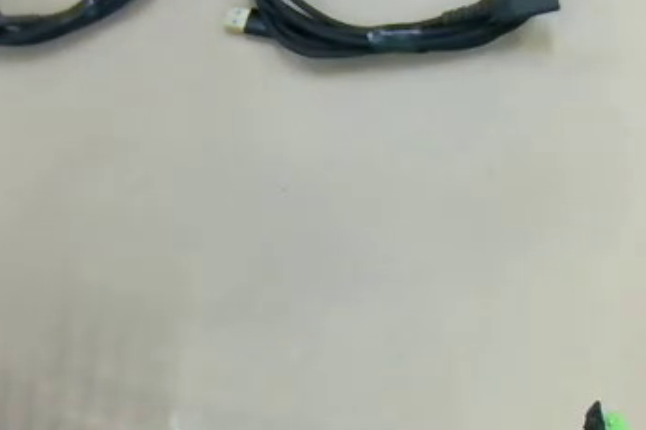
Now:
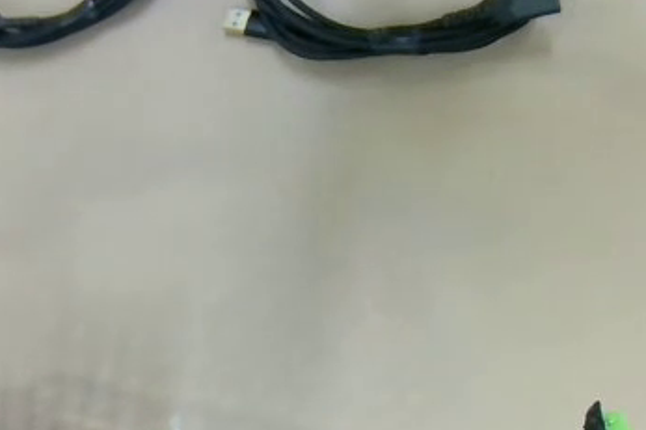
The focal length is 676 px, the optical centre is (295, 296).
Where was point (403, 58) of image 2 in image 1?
[403, 56]
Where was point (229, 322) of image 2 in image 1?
[229, 320]
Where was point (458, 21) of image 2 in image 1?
[458, 18]
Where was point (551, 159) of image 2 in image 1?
[551, 157]
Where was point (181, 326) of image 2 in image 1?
[180, 323]
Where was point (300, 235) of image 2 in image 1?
[299, 232]
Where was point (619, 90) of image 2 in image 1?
[618, 88]
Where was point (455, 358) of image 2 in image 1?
[454, 355]
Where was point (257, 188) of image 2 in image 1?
[257, 186]
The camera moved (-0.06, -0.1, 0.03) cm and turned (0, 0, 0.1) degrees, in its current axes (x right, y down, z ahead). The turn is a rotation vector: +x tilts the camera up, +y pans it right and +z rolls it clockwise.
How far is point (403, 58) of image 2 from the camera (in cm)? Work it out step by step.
In image 1: (403, 56)
Lens distortion: too large to triangulate
Depth by eye ≈ 31.3 cm
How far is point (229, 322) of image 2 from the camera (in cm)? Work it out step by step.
In image 1: (229, 320)
Lens distortion: small
Without the rotation = (229, 320) rotated by (0, 0, -0.1) degrees = (229, 320)
Disparity in y = 320 - 322 = -2 px, too small to triangulate
Depth by eye ≈ 32.8 cm
